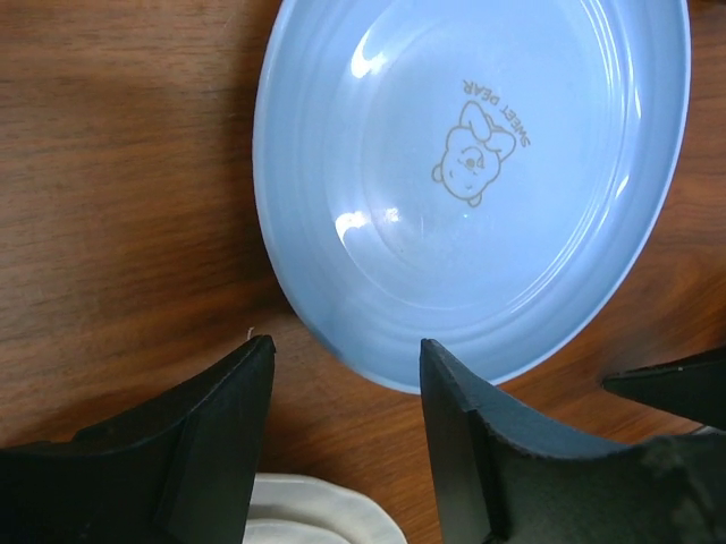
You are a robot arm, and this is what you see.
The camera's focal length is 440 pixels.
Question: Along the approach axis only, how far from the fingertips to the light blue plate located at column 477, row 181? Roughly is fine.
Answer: ~7 centimeters

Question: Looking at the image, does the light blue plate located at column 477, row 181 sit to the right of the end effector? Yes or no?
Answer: yes

